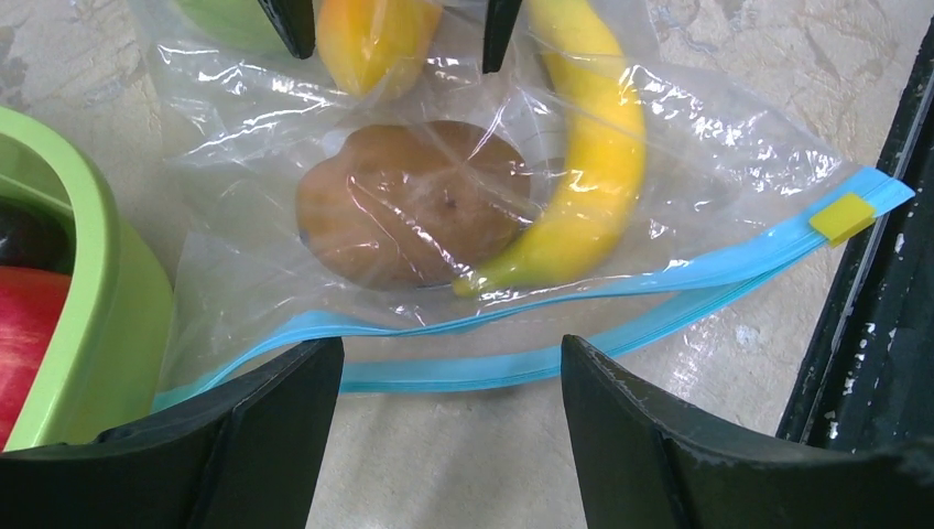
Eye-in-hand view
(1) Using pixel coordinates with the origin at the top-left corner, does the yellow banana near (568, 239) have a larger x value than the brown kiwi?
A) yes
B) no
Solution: A) yes
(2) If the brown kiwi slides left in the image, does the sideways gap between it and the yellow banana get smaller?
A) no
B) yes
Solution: A) no
